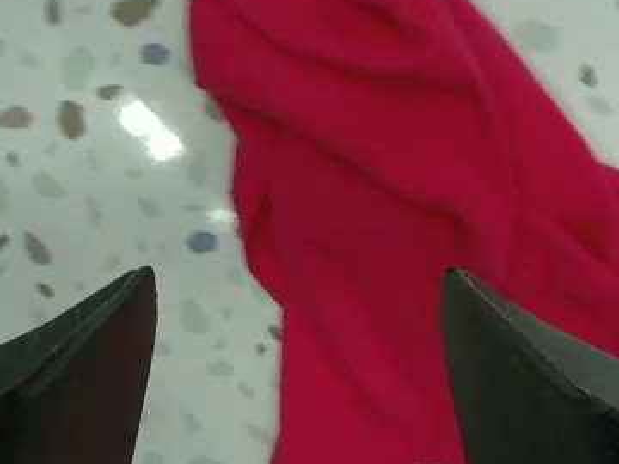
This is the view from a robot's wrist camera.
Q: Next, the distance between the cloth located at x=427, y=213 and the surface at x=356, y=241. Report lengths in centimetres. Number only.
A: 3.5
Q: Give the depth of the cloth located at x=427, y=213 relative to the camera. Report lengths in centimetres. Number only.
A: 28.8
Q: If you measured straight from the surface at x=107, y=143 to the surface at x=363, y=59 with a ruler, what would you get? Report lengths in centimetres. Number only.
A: 15.1
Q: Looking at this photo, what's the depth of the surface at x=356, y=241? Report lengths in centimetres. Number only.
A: 30.4
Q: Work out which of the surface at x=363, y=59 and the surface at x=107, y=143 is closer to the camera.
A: surface at x=363, y=59
